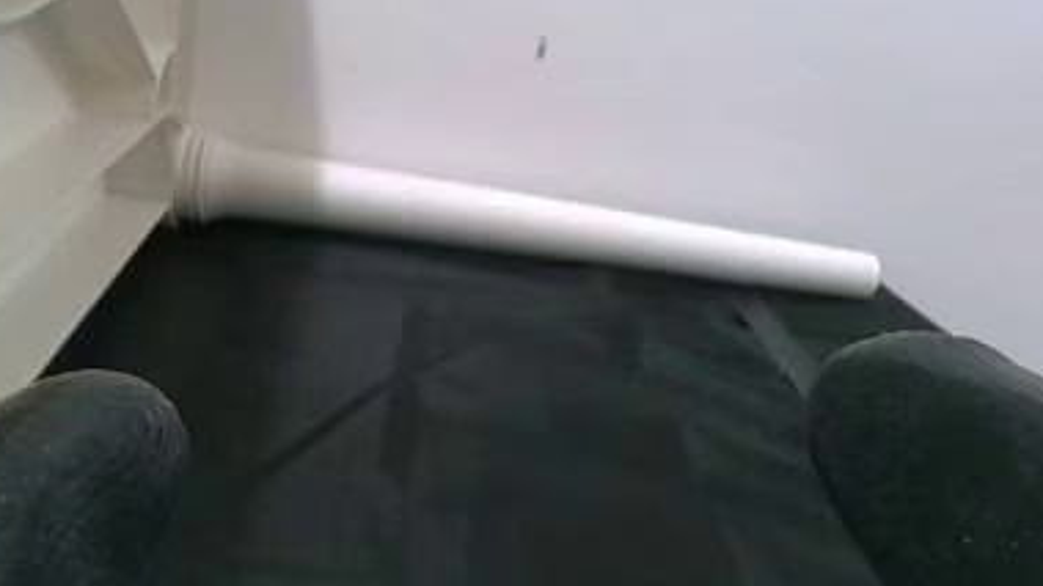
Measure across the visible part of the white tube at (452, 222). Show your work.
True span ~ 39.3 cm
Endpoints: (181, 173), (857, 297)
Span in the image = sqrt((857 - 181)**2 + (297 - 173)**2) = 687 px
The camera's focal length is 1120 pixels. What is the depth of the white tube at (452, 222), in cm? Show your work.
Depth = focal length * true span / span in the image = 1120 * 39.3 / 687 = 64.1 cm
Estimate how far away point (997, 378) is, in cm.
8.3
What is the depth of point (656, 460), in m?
0.479
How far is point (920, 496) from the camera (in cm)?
8.7
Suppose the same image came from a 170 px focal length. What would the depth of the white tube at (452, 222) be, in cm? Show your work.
Depth = focal length * true span / span in the image = 170 * 39.3 / 687 = 9.7 cm
